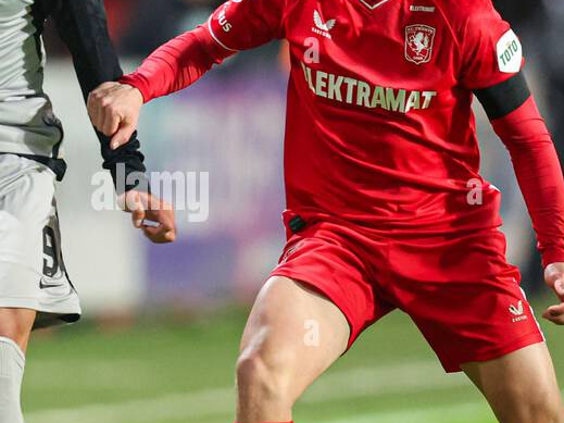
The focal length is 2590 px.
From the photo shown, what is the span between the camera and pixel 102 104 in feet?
22.0

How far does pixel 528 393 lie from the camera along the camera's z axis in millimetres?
6951

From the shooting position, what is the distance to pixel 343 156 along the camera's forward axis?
7.05 metres

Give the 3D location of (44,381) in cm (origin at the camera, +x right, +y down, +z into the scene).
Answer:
(-131, 93, 1421)

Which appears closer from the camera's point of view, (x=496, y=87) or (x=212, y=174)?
(x=496, y=87)

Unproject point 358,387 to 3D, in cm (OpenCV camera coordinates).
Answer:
(42, 96, 1422)

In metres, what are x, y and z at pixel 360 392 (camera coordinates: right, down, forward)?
(0.42, 0.97, 14.00)

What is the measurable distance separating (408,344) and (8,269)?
10.3m

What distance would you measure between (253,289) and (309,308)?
11.9 metres

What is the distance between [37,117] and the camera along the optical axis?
274 inches

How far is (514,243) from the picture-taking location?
764 inches

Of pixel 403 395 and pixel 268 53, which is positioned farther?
pixel 268 53

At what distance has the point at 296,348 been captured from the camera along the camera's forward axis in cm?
669

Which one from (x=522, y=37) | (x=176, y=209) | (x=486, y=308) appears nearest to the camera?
(x=486, y=308)

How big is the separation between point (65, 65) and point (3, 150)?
1071 cm

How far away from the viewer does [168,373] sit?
14.7 meters

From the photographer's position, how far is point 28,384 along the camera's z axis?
14.0m

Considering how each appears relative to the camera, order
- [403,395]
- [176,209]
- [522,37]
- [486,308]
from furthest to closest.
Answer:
[522,37] → [176,209] → [403,395] → [486,308]

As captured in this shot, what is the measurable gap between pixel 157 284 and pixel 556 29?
13.0 ft

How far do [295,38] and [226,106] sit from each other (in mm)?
11231

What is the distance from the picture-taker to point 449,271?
275 inches

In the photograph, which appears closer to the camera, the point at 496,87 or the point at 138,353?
the point at 496,87

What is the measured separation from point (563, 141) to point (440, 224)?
12.7 meters
